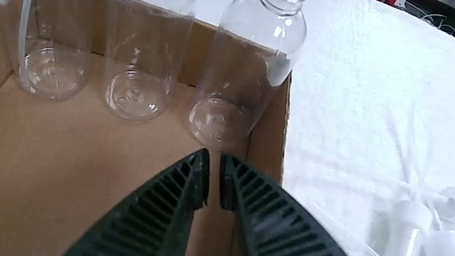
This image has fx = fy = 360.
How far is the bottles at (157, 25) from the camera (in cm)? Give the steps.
Physical size ~ 4.3 cm
Edges: (107, 24), (191, 26)
Size in pixels = sqrt((191 - 107)**2 + (26 - 24)**2) = 84 px
Depth = focal length * physical size / size in pixels = 360 * 4.3 / 84 = 18.4 cm
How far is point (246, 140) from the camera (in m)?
0.247
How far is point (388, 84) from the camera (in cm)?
35.8
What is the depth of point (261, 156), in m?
0.209
